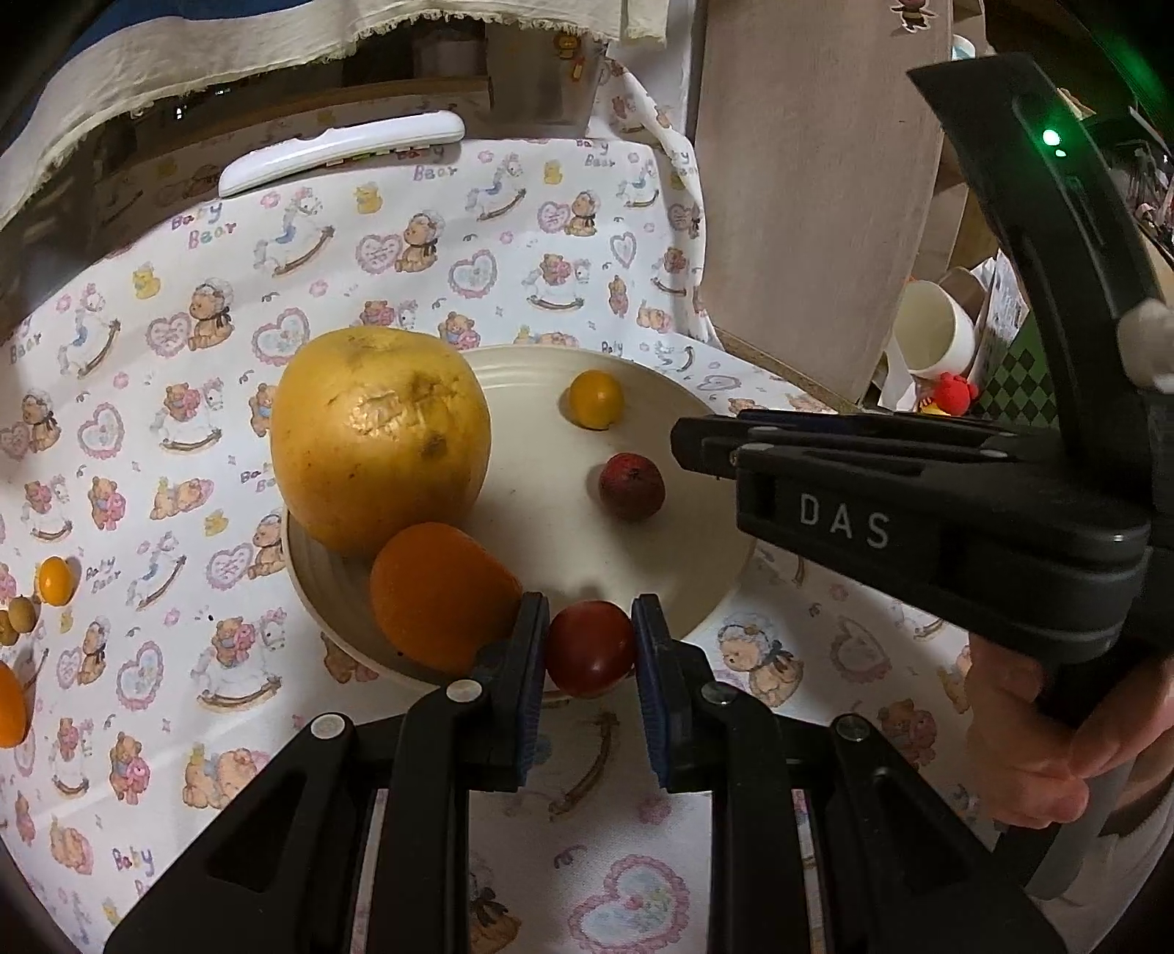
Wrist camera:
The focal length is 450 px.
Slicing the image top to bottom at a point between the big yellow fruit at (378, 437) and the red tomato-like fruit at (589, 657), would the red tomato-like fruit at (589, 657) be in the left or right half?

right

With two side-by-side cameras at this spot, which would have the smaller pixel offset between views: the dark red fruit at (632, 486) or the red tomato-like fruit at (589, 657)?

the dark red fruit

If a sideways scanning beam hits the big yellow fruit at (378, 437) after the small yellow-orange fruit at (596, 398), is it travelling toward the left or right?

left

